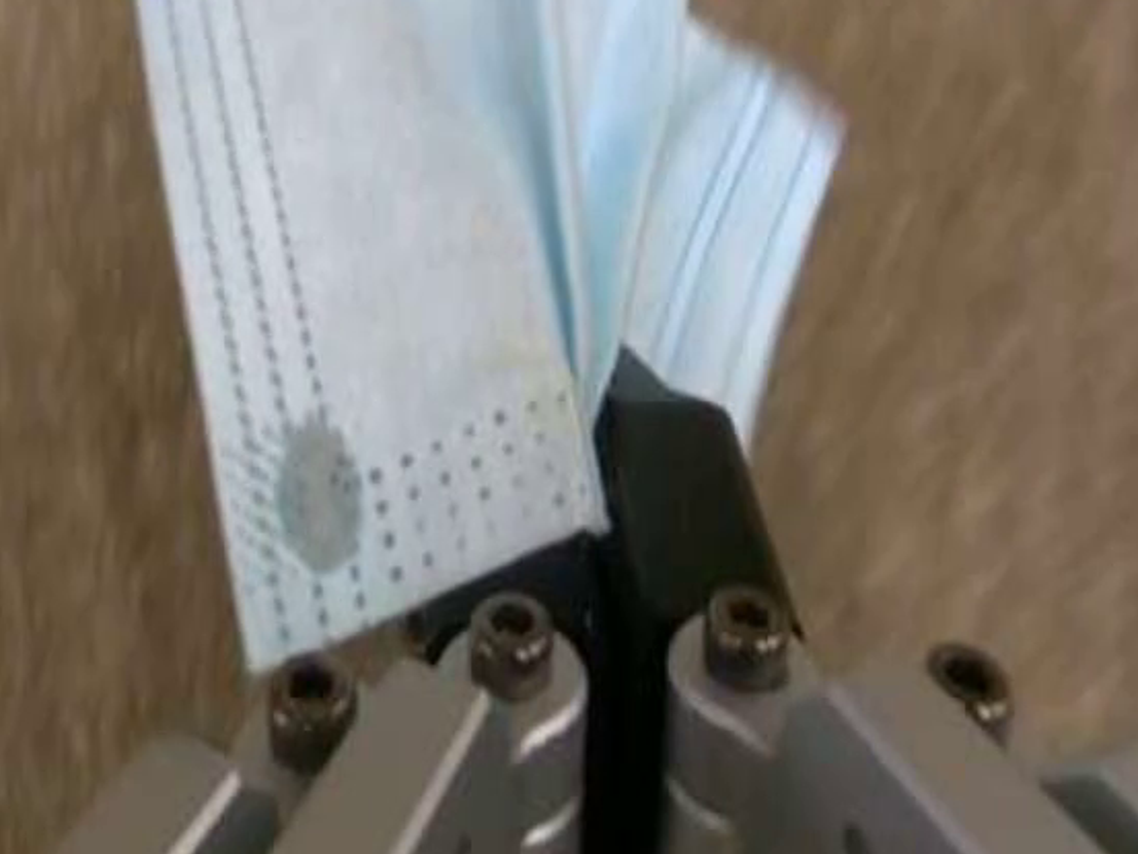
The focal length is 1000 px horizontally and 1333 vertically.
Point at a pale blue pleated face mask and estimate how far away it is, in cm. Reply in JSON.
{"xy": [468, 165], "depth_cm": 12.7}
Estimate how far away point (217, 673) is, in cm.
12.8
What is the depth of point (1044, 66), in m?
0.152
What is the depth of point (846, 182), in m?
0.144
